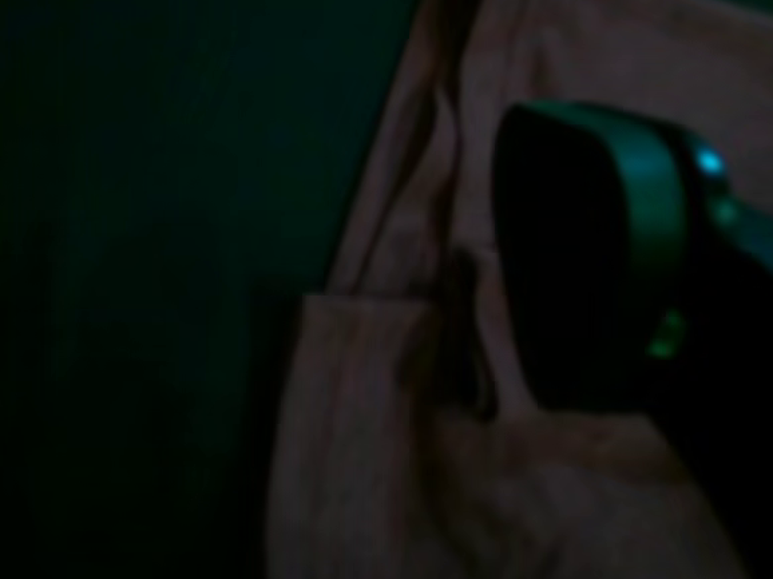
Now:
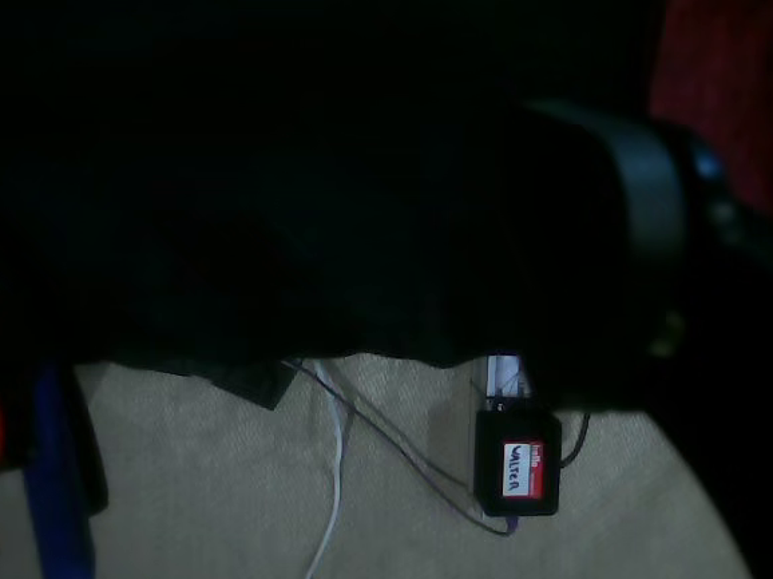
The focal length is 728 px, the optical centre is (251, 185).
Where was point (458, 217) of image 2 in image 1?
[59, 524]
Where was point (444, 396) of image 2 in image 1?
hidden
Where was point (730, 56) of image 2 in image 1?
[364, 382]
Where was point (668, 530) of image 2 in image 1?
out of view
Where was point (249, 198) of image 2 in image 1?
out of view
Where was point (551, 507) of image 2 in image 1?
out of view
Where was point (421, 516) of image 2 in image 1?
out of view
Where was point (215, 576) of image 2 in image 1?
out of view
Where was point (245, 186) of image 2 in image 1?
out of view
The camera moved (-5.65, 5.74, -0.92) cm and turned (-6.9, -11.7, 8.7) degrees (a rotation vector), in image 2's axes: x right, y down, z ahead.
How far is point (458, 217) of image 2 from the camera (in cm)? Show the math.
Same point in image 1: (59, 524)
Lens distortion: small
Without the rotation = (59, 524) rotated by (6.9, 11.7, -8.7) degrees = (260, 428)
Disparity in y = 428 - 217 = 211 px
Pixels from centre = 428 - 185 = 243 px
Depth = (focal length · move down - pixels from centre · move ahead) / disparity = (728 · 5.74 - 243 · (-0.92)) / 211 = (4178.72 - (-223.56)) / 211 = 4402.28 / 211 = 20.9 cm
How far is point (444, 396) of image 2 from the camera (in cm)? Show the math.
Same point in image 1: hidden, so can't triangulate
Depth ≈ 100.2 cm
